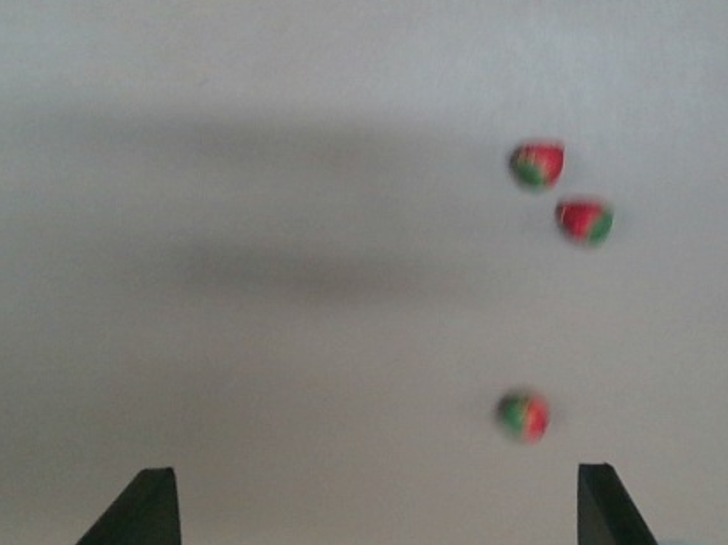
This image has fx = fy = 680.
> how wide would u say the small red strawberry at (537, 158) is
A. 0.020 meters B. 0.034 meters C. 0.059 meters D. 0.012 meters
B
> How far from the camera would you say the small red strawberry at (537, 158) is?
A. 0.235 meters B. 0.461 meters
B
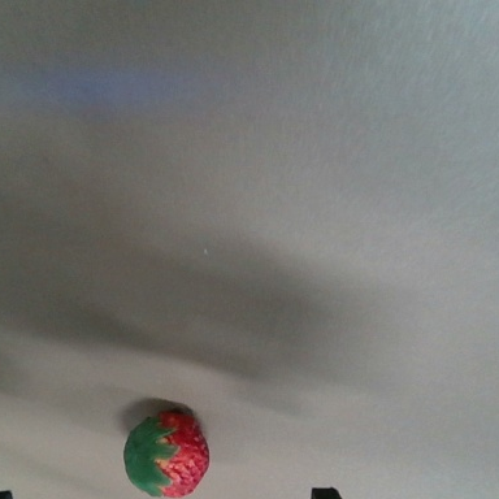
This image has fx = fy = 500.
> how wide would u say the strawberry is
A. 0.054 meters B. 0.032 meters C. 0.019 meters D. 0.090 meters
B
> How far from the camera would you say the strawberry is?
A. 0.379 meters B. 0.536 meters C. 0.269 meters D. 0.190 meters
D
